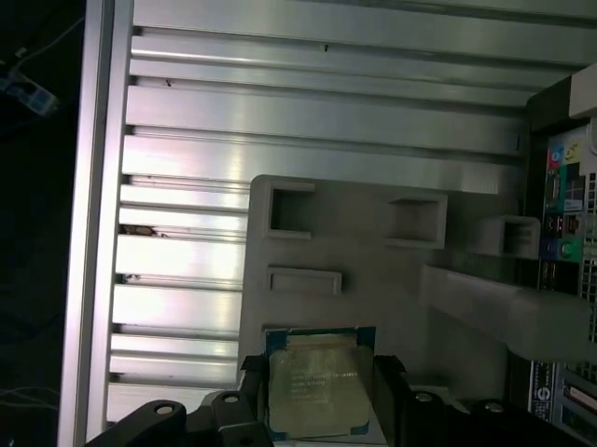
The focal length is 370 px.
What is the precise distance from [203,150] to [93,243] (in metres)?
0.114

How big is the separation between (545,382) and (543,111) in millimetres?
208

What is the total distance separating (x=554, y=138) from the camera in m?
0.277

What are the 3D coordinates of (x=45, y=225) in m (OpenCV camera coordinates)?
(-0.741, -0.007, 1.068)

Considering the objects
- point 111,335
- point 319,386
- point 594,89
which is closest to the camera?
point 319,386

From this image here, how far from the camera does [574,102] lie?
0.795ft

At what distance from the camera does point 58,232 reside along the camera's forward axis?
1071 millimetres

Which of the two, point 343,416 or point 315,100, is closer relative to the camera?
point 343,416

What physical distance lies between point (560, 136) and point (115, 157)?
340 mm

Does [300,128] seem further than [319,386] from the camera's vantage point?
Yes

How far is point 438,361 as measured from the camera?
29.4 centimetres

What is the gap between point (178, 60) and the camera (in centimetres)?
29.1

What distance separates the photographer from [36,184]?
106.4 cm

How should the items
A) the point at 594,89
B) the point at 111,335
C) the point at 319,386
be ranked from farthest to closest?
1. the point at 111,335
2. the point at 594,89
3. the point at 319,386

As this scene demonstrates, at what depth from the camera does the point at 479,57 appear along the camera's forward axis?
0.984 feet

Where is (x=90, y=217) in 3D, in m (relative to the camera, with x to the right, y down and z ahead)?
(-0.164, -0.008, 0.289)

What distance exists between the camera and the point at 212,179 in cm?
29.3

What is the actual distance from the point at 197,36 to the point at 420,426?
12.01 inches

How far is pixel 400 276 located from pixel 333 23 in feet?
0.688

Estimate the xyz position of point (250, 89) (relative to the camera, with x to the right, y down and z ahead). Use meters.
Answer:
(-0.038, -0.111, 0.294)

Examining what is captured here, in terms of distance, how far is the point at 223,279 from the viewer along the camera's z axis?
29.3 cm

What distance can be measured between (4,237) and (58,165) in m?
0.261
